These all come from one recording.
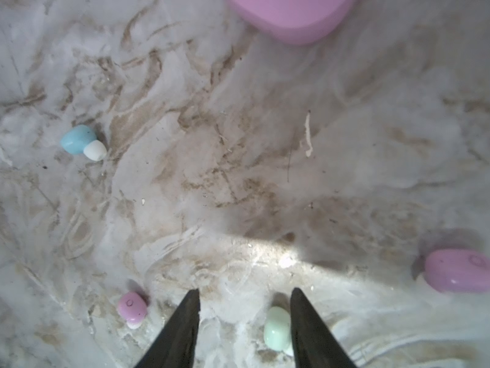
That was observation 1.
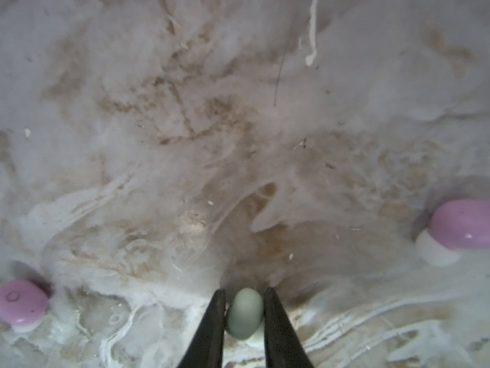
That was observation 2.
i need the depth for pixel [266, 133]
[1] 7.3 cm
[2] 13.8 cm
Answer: 1
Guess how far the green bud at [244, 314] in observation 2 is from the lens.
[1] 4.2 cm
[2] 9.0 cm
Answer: 2
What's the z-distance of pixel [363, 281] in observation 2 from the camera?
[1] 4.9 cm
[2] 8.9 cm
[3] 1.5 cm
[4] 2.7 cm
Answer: 2
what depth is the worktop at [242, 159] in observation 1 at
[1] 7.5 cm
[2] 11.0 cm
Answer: 2
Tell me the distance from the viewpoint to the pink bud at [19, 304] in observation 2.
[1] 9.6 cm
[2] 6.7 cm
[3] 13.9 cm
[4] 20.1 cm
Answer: 1
